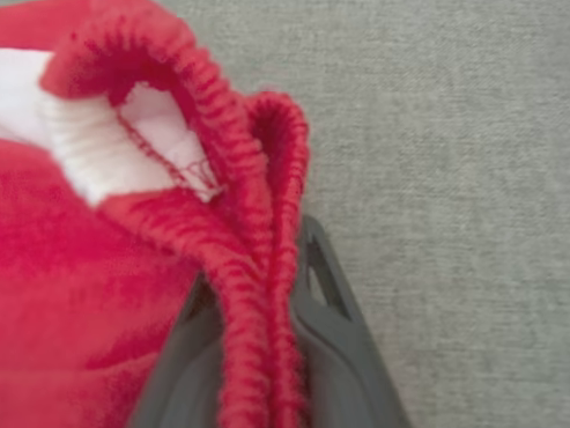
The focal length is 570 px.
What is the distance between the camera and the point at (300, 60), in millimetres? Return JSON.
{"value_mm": 162}

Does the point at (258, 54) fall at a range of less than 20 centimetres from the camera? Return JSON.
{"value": true}

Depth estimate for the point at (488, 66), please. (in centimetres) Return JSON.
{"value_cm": 16}

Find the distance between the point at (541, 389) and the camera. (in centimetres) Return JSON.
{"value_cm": 11}

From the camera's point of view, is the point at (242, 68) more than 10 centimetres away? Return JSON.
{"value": true}

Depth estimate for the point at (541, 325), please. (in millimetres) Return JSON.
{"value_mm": 118}

